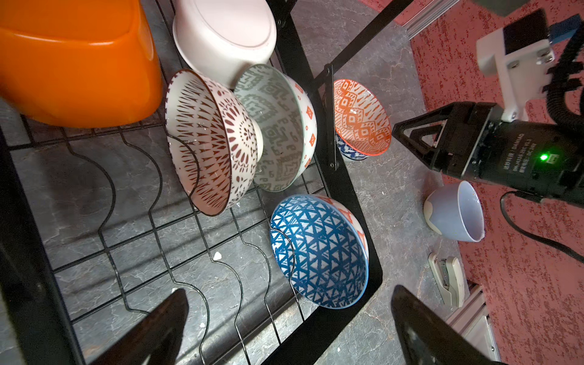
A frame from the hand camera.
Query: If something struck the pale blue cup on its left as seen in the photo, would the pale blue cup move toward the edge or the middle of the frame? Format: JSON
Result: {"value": "the edge"}
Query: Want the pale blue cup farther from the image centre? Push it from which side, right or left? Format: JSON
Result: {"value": "left"}
